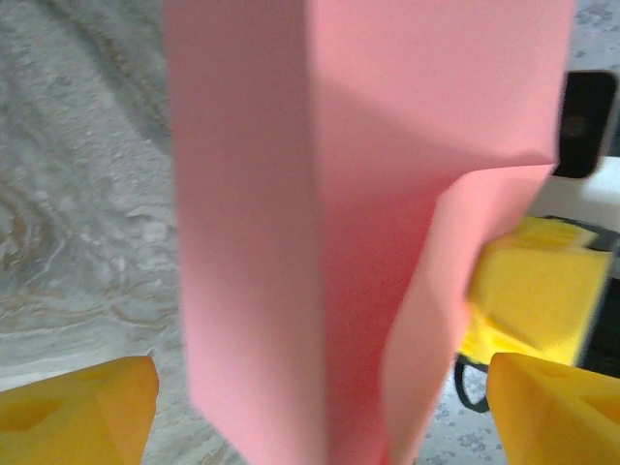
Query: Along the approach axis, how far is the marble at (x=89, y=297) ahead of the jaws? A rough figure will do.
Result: 0.12 metres
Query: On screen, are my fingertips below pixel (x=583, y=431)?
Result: no
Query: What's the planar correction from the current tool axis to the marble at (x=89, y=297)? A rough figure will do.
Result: left 0.14 metres, then down 0.06 metres
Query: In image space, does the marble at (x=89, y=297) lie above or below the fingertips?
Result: above
